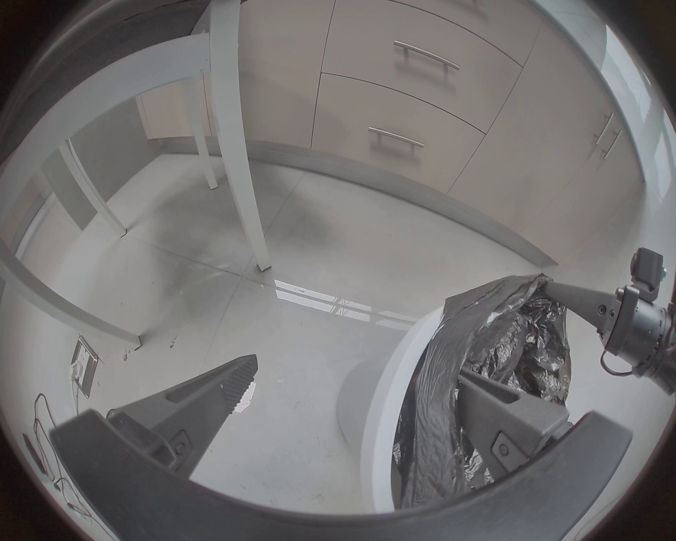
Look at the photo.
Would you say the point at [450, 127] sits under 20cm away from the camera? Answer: Nope.
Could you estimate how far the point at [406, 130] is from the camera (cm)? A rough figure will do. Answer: 39cm.
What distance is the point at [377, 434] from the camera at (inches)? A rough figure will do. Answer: 3in.
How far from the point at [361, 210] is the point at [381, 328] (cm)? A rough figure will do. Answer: 35cm.
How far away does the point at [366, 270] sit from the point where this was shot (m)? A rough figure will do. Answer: 0.43m.
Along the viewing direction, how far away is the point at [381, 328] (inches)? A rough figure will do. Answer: 14in.
